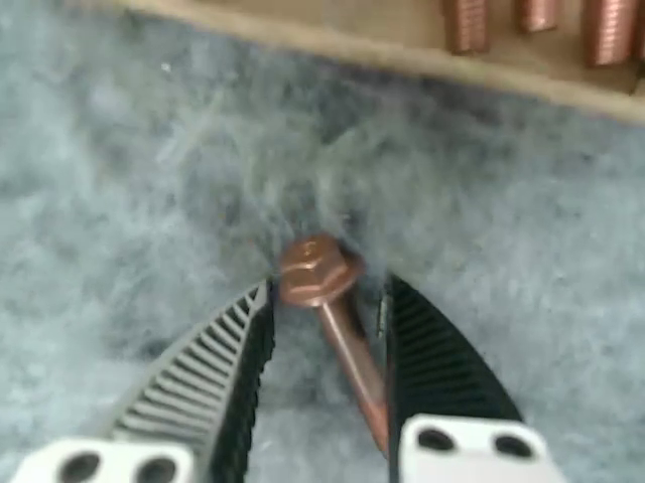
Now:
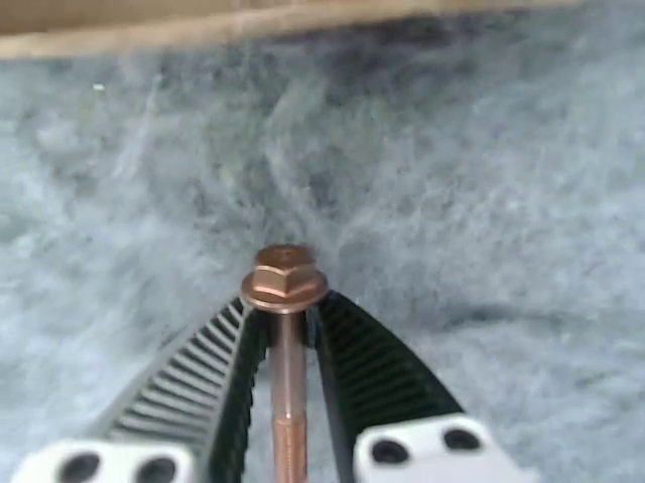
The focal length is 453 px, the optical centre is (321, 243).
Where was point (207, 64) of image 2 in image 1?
[279, 77]
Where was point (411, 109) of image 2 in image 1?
[454, 174]
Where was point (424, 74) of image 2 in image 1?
[474, 147]
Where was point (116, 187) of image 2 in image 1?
[148, 172]
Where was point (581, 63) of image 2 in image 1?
[599, 175]
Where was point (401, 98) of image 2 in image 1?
[449, 162]
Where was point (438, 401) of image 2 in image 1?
on the gripper
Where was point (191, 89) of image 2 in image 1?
[259, 97]
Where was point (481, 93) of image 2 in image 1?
[515, 177]
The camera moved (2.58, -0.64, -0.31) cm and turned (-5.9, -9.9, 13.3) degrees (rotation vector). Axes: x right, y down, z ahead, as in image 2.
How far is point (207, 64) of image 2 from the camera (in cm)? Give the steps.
Same point in image 1: (279, 77)
Lens distortion: small
Without the rotation = (279, 77) rotated by (5.9, 9.9, -13.3) degrees = (313, 30)
Parallax in x = 313 − 207 = 106 px
Pixels from centre = 313 − 321 = -8 px
Depth = (focal length × move right − pixels from centre × move ahead) / parallax = (453 × 2.58 − (-8) × (-0.31)) / 106 = (1168.74 − 2.48) / 106 = 1166.26 / 106 = 11.0 cm
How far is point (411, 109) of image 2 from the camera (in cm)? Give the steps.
Same point in image 1: (454, 174)
Lens distortion: small
Without the rotation = (454, 174) rotated by (5.9, 9.9, -13.3) degrees = (521, 78)
Parallax in x = 521 − 411 = 110 px
Pixels from centre = 521 − 321 = 200 px
Depth = (focal length × move right − pixels from centre × move ahead) / parallax = (453 × 2.58 − 200 × (-0.31)) / 110 = (1168.74 − (-62)) / 110 = 1230.74 / 110 = 11.2 cm
